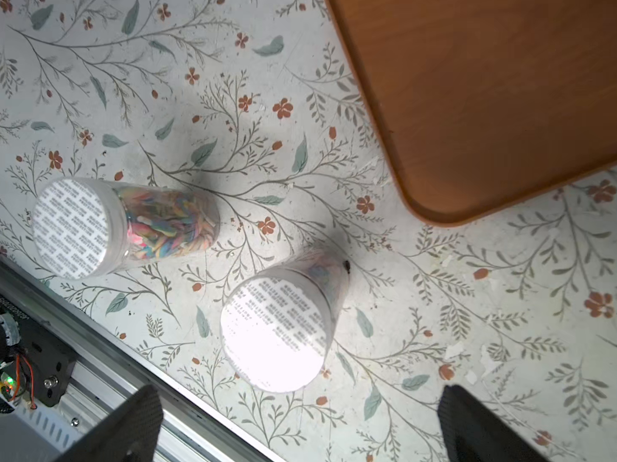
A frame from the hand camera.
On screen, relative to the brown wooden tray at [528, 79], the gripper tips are lower.
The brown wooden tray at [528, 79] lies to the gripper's right.
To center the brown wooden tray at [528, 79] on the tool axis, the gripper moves 0.156 m to the right and 0.093 m up.
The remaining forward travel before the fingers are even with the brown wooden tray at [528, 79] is 0.166 m.
